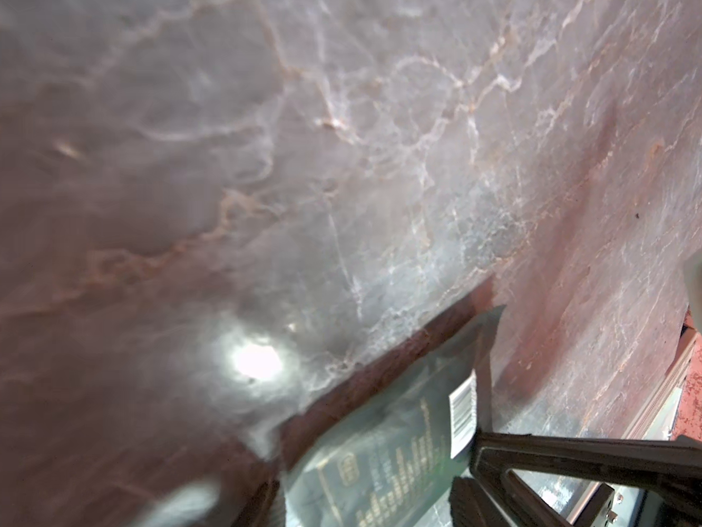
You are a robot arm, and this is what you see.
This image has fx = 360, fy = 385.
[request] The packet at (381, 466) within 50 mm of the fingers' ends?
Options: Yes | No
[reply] Yes
